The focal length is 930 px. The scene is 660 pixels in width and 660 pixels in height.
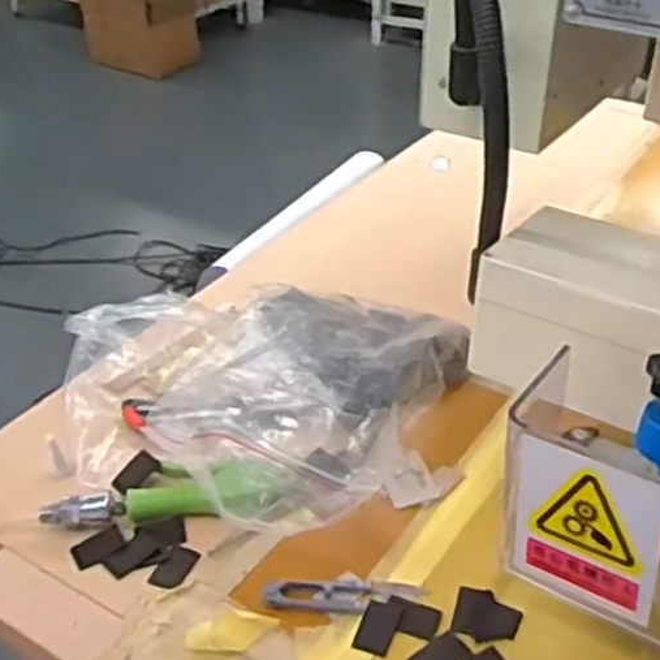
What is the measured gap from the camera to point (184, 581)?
0.608 metres

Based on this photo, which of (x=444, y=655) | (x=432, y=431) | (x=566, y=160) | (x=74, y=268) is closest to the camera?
(x=444, y=655)

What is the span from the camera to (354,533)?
0.636 m

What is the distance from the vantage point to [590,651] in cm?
54.7

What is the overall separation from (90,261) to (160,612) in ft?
6.113

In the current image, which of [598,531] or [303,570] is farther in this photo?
[303,570]

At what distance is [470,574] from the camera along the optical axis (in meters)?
0.592

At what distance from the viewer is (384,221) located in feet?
3.212

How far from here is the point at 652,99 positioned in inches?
34.62

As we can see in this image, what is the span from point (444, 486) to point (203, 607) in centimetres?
19.4

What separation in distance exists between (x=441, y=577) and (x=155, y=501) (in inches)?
8.08

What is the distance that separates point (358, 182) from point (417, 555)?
21.30 inches

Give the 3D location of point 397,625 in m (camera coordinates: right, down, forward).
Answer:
(0.041, 0.181, 0.562)

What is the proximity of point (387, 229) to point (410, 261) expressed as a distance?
51 mm

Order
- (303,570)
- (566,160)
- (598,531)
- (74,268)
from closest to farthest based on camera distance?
(598,531)
(303,570)
(566,160)
(74,268)

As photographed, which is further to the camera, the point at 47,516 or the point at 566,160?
the point at 566,160

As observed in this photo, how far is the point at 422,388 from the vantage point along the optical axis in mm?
683

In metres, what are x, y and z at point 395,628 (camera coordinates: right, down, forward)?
(0.040, 0.182, 0.561)

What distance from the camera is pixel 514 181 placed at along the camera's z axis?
41.31 inches

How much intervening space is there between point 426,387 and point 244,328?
163 millimetres

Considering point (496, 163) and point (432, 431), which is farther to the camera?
point (432, 431)

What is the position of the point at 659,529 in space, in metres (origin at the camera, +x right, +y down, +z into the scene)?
(0.161, 0.097, 0.447)

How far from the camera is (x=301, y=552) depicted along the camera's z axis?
24.41 inches
